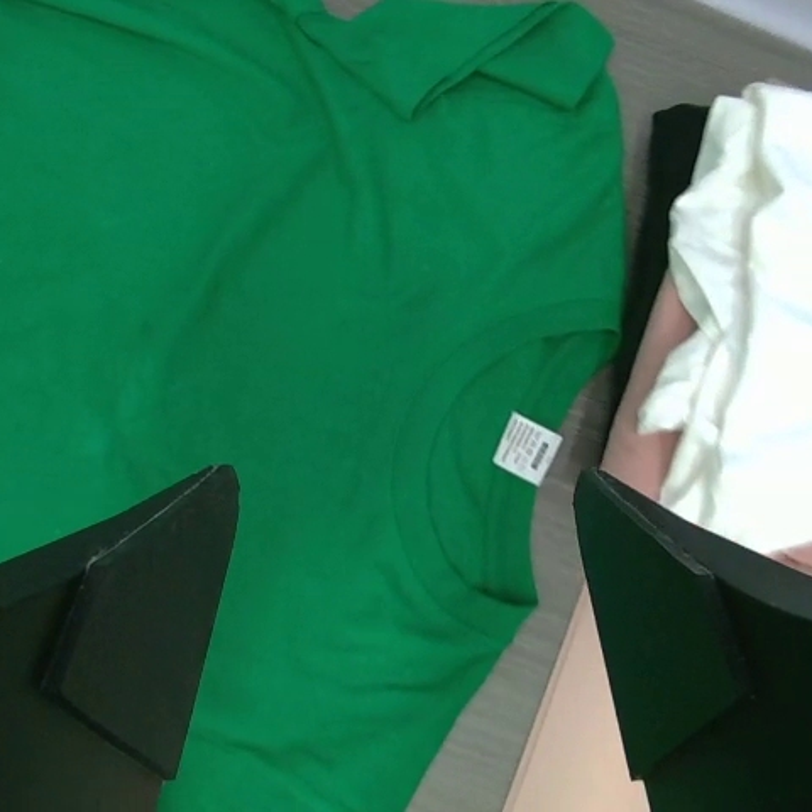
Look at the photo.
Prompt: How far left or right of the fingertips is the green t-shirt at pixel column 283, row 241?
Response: Should be 7.4 centimeters to the left.

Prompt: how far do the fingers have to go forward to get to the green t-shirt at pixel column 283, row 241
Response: 23.5 centimeters in the pointing direction.

